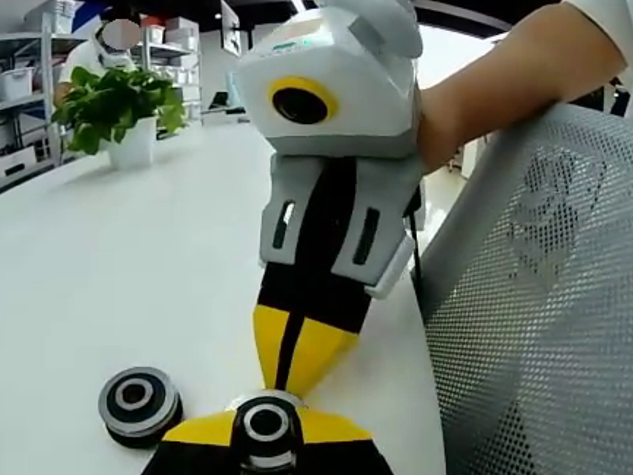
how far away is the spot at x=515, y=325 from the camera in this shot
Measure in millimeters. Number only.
157
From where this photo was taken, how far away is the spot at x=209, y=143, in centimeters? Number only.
99.4
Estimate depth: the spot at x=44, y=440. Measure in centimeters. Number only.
8.7
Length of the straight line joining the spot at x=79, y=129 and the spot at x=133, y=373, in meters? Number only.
0.738
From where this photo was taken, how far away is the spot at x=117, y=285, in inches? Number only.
8.8
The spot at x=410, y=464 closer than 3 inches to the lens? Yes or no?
no
